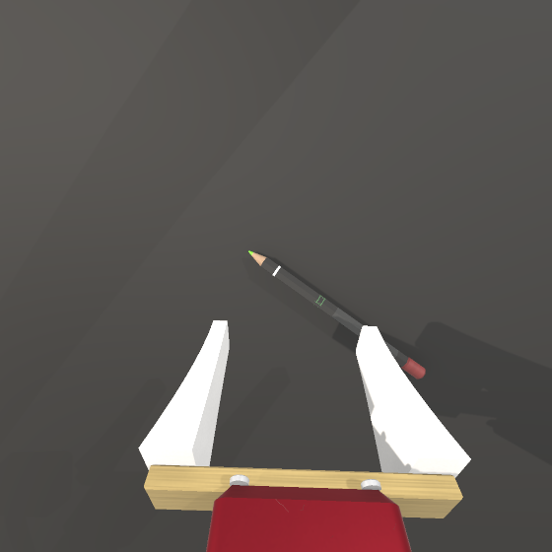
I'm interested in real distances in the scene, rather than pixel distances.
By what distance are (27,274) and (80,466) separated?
0.758 feet

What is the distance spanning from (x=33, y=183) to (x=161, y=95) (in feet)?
0.41

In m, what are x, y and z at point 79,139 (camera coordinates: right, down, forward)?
(-0.122, -0.085, 0.182)

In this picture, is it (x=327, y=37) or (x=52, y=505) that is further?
(x=52, y=505)

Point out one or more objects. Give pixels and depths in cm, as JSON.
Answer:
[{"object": "pencil", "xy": [333, 310], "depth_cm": 16.2}]

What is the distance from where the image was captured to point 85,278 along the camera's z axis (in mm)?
223

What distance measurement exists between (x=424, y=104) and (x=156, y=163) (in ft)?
0.46

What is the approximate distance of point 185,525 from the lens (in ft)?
0.99

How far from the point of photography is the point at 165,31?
0.478ft

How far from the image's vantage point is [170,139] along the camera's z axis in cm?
16.4

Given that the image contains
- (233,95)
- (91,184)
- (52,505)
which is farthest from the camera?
(52,505)

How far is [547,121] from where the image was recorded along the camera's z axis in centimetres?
11.5

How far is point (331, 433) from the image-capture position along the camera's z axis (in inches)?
7.92

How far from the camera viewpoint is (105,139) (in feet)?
0.58

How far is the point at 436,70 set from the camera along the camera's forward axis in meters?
0.12

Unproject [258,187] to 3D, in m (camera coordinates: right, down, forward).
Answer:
(-0.009, -0.048, 0.158)

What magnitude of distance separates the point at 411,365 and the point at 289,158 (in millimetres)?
128

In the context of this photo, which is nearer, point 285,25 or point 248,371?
point 285,25
